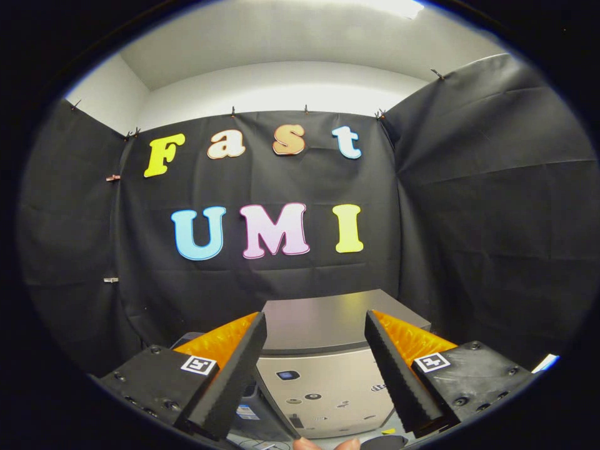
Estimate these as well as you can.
1. Please report the distance between the lens and the spot at column 212, row 279.
a) 918 millimeters
b) 2019 millimeters
a
2. How far from the camera would you say the spot at column 187, row 290 is?
a) 1758 millimeters
b) 884 millimeters
b
3. What is the depth value of the spot at column 347, row 256?
a) 395 millimeters
b) 1033 millimeters
c) 244 millimeters
d) 638 millimeters
b
4. How far is the spot at column 335, row 337 from where the picture was taken?
a) 2115 millimeters
b) 1138 millimeters
c) 329 millimeters
d) 612 millimeters
c
